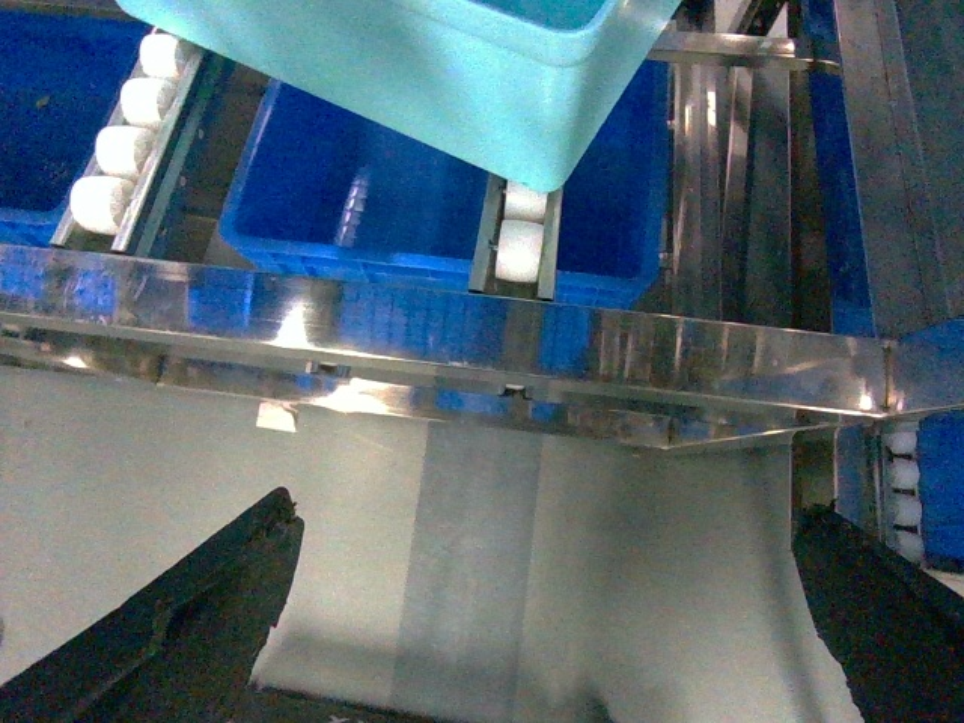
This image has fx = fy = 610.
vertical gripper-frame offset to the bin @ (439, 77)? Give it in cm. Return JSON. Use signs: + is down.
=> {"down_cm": -5.0}
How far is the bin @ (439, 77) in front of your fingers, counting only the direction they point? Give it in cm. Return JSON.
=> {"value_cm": 21.7}
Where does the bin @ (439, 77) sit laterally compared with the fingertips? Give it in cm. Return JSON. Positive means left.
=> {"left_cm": 3.5}
